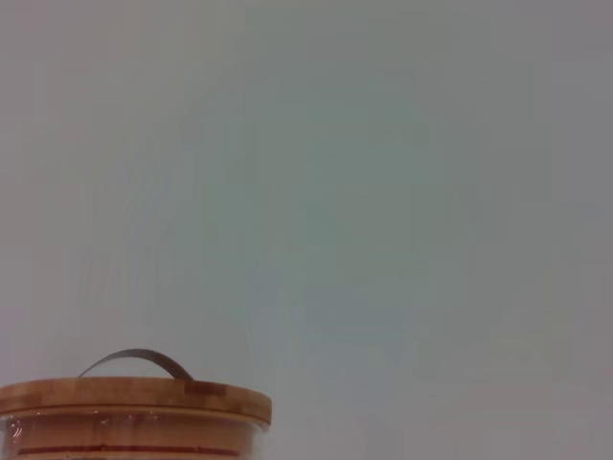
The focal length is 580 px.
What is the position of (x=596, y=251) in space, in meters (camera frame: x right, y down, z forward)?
(0.205, 0.014, 0.425)

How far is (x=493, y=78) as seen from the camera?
45.6 cm

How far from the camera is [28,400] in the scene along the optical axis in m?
0.27

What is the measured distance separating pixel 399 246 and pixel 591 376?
0.518 ft

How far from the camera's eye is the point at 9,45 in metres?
0.47

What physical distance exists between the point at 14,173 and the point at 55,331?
12.5cm

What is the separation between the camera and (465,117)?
1.475 feet

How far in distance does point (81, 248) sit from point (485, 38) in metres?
0.35

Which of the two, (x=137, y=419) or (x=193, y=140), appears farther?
(x=193, y=140)

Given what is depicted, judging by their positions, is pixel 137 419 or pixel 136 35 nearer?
pixel 137 419

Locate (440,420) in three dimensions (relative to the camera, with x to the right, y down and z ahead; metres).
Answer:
(0.087, 0.129, 0.399)

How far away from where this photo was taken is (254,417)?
300mm

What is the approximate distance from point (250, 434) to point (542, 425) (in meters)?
0.21

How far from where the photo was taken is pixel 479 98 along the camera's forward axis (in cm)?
45.3

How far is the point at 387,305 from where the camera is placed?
419mm

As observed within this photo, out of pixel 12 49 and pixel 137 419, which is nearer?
pixel 137 419

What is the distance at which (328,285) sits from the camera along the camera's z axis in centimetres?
42.3

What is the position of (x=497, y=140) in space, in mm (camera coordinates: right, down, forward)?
(141, -70, 445)

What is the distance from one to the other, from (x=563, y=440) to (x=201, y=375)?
9.91 inches

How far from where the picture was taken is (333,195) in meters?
0.44

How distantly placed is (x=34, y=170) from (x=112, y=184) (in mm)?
61
